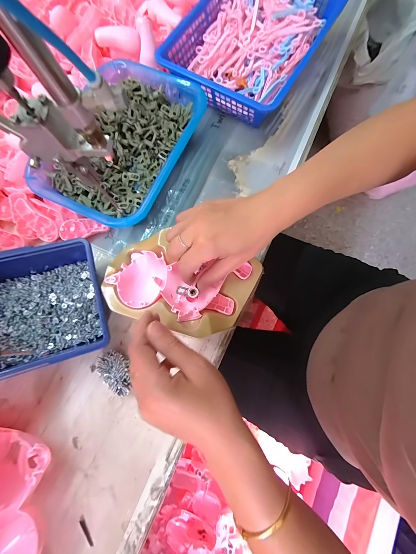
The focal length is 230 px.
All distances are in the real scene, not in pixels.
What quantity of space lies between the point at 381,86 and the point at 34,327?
4.252ft

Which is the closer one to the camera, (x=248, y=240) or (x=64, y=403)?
(x=248, y=240)

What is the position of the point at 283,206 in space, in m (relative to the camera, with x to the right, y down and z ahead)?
(0.075, -0.070, 0.228)

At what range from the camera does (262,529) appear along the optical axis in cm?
18.6

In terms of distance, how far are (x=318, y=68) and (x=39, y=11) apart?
0.460 meters

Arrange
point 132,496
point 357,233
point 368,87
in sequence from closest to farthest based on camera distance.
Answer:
point 132,496 < point 368,87 < point 357,233

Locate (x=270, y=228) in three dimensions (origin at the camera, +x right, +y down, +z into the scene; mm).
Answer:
(63, -49, 232)

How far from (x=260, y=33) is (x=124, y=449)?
2.165ft

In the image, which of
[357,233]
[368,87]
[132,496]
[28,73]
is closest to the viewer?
[132,496]

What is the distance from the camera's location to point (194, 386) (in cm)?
19.2

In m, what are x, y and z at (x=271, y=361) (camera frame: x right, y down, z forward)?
(0.121, 0.161, 0.441)

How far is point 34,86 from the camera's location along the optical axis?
369 millimetres

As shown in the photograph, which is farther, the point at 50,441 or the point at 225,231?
the point at 50,441

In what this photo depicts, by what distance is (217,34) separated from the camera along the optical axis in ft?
1.310

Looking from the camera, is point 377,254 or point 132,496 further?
point 377,254

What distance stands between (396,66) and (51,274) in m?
1.249

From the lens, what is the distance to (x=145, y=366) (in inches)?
7.23

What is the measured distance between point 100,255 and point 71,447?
0.819 ft

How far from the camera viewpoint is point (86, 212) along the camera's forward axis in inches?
11.57

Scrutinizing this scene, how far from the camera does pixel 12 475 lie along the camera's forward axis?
26.5 centimetres

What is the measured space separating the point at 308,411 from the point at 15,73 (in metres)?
0.702

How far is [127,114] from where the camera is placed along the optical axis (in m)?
0.348

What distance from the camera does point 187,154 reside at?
38.5cm
